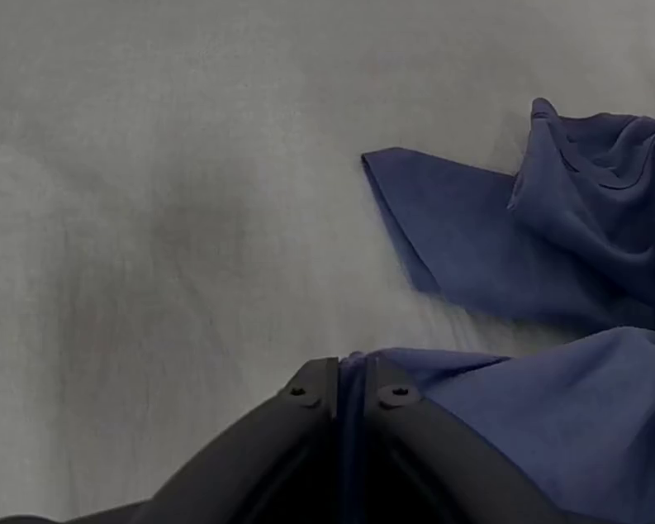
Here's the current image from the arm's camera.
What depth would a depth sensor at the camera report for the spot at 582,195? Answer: Approximately 22.2 centimeters.
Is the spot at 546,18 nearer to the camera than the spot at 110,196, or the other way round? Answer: Looks like the spot at 110,196.
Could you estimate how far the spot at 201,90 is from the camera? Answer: About 25.3 centimeters from the camera.
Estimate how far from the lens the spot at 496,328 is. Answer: That's 21.9 centimeters.
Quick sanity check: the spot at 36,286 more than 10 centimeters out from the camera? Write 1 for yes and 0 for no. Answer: 1
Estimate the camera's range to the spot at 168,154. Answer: Close to 23.3 centimeters.
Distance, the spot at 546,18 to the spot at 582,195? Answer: Straight line: 21.9 centimeters.
